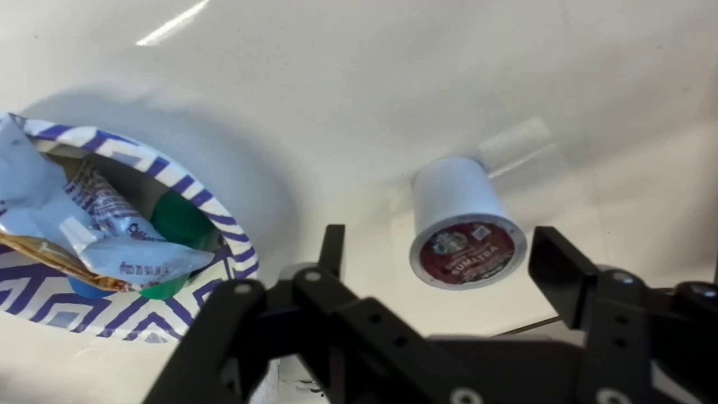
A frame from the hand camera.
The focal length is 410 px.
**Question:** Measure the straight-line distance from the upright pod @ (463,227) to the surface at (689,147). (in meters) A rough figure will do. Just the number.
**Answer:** 0.12

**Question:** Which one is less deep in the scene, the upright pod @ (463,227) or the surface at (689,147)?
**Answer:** upright pod @ (463,227)

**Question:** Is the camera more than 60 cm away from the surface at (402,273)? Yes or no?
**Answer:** no

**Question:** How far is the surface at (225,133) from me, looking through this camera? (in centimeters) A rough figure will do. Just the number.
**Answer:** 18

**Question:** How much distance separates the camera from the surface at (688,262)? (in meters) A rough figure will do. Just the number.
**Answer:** 0.25

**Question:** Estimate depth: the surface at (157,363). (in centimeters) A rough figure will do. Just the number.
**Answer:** 33

